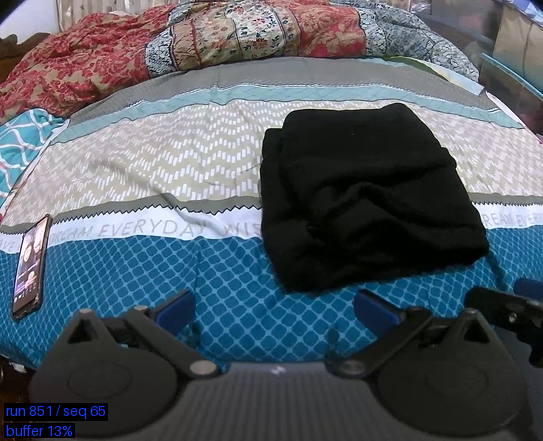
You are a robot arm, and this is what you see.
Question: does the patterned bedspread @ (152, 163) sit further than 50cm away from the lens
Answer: no

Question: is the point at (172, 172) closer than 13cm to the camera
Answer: no

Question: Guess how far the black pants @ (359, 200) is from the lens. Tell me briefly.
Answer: Around 17.3cm.

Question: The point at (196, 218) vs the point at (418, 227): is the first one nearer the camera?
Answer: no

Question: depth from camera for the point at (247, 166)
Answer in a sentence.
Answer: I'd say 30.3cm.

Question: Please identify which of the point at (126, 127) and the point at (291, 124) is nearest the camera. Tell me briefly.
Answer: Closer: the point at (291, 124)

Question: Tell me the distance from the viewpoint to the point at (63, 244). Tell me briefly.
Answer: Somewhere near 22.7cm.

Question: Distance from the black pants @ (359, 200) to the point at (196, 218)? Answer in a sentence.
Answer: They're about 16.0cm apart.

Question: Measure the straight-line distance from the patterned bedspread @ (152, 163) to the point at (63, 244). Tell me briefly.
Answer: Looks like 16.3cm.

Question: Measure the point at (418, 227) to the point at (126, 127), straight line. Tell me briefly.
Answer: 49.6cm or so.

